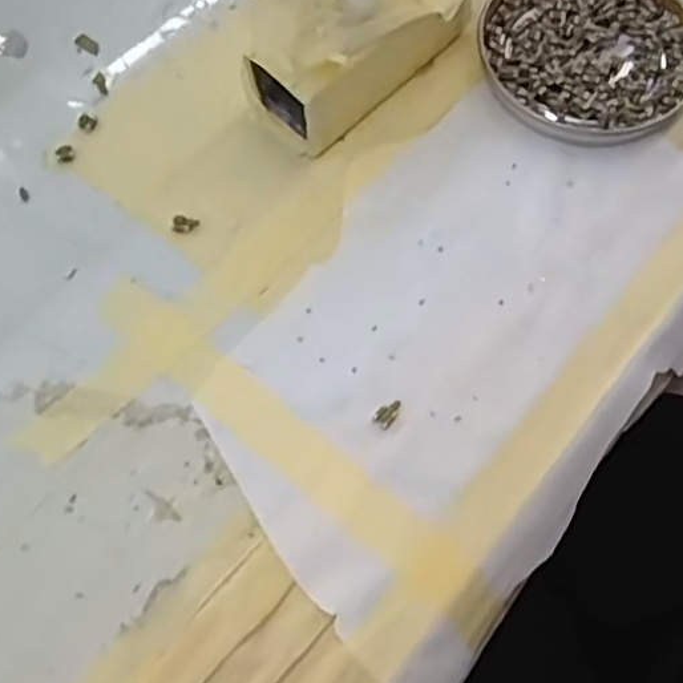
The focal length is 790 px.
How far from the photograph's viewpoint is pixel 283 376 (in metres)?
0.243

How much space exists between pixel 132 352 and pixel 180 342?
1.5 centimetres

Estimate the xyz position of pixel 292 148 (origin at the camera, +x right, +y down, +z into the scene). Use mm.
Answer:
(-16, -67, 270)

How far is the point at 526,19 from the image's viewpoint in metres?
0.278

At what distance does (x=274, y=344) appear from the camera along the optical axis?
0.247m

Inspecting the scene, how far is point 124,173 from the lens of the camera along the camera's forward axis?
0.271 meters

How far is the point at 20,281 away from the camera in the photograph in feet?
0.861

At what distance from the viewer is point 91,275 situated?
10.27 inches

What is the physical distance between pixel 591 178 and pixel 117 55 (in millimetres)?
177

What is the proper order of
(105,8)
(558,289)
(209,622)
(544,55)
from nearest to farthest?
(209,622)
(558,289)
(544,55)
(105,8)

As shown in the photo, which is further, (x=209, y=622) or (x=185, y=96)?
(x=185, y=96)

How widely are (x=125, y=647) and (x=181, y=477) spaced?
0.144ft

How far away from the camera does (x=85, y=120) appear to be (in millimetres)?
279

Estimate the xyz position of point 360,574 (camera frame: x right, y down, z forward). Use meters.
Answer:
(0.006, 0.061, 0.222)

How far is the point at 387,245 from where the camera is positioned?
0.839 ft

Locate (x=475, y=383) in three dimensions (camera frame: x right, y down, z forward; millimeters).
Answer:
(41, 12, 240)

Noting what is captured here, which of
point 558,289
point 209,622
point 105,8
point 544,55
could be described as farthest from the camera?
point 105,8

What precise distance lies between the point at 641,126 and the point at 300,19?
4.76 inches

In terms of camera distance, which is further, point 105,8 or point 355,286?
point 105,8

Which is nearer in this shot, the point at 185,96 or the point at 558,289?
the point at 558,289

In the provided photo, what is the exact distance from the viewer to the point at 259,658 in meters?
0.216

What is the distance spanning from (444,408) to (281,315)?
58 mm
